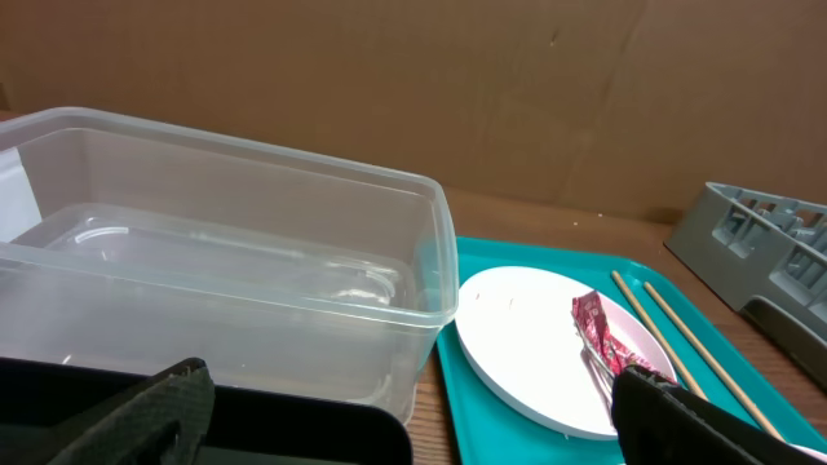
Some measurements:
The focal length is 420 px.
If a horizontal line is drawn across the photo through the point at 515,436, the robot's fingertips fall above it.
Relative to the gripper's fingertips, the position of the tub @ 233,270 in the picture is higher.
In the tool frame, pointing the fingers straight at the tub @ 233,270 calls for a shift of 15.5 cm left and 11.3 cm down.
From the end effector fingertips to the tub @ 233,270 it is 30.5 cm.
